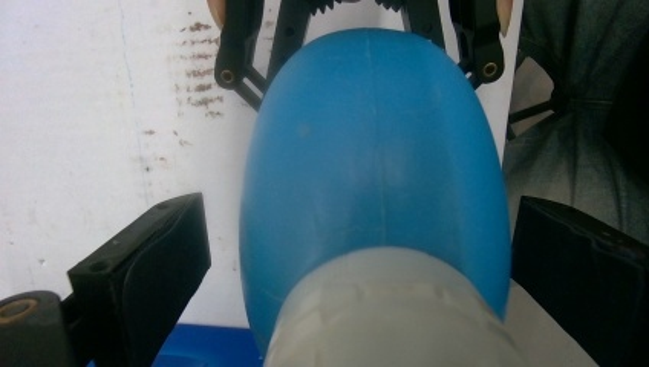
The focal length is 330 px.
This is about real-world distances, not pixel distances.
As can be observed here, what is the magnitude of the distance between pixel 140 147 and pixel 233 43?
0.206 meters

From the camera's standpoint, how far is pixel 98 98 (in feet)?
0.895

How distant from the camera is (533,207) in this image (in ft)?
0.273

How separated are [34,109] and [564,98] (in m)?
0.578

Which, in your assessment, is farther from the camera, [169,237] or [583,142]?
[583,142]

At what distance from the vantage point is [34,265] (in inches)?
12.40

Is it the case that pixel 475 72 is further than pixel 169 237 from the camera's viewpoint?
Yes

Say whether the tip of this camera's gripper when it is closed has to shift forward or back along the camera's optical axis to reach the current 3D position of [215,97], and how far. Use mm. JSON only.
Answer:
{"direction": "forward", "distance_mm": 153}

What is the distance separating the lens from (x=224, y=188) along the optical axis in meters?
0.282

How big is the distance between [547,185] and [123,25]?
46.0 cm

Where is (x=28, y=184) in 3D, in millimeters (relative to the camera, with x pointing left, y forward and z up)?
(266, 296, -1)

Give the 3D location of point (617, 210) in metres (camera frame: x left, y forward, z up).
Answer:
(-0.322, 0.359, -0.030)

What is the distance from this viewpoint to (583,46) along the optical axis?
1.187 feet

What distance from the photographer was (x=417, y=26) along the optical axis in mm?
113

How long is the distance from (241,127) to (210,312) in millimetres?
177

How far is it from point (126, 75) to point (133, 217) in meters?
0.122

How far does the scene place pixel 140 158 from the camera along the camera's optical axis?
28.2 cm

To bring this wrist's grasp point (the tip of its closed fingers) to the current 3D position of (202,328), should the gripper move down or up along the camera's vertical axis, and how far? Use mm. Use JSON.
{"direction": "down", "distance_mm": 130}

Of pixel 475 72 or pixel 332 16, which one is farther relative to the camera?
pixel 332 16

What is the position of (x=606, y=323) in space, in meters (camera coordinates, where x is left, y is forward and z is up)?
(-0.056, 0.066, -0.028)

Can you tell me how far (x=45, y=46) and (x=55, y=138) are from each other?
0.244 feet

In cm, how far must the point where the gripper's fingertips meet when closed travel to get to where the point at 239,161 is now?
18.3

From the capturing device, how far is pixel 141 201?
0.954 feet

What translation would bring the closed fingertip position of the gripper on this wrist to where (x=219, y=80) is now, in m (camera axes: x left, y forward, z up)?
(0.049, 0.010, 0.045)

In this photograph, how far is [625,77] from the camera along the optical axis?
346 mm

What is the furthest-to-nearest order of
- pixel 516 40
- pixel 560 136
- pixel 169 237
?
pixel 560 136, pixel 516 40, pixel 169 237

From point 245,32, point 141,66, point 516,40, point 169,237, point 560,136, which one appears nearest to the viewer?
point 169,237
